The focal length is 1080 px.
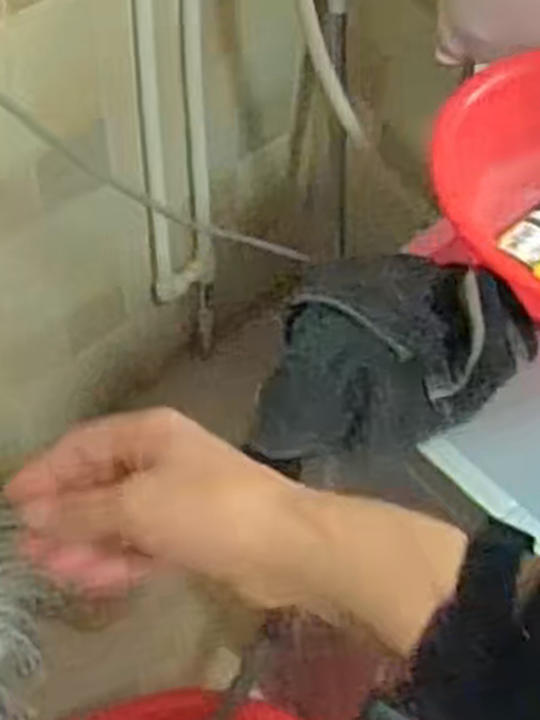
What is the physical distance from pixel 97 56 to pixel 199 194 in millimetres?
334

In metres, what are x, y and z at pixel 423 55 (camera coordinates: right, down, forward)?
(0.177, -0.351, 1.213)

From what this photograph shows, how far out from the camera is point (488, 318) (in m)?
0.72

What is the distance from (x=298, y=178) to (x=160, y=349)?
34.8 cm

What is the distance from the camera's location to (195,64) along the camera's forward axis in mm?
1277

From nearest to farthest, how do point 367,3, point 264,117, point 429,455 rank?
point 429,455 → point 367,3 → point 264,117

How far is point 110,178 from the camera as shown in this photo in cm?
132.4

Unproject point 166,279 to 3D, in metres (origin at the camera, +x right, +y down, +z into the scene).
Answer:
(-0.148, -0.118, 1.547)

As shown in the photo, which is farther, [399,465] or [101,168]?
[101,168]

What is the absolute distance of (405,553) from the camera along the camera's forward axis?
0.41m

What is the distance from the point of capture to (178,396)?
181.6cm

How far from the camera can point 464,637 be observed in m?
0.39

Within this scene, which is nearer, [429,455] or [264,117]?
[429,455]

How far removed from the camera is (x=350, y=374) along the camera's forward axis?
728 millimetres

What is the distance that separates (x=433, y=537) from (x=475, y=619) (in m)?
0.03

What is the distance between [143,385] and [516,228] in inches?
40.94

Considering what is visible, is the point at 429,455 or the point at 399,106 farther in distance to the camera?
the point at 399,106

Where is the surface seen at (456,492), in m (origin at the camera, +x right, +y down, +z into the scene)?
(0.119, 0.084, 0.690)

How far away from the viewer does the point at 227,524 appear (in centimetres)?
42.0

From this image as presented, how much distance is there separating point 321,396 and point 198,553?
323 mm

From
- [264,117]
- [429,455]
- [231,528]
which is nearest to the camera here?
[231,528]

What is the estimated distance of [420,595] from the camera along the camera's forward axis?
40.1 centimetres

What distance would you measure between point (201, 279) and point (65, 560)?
3.671ft
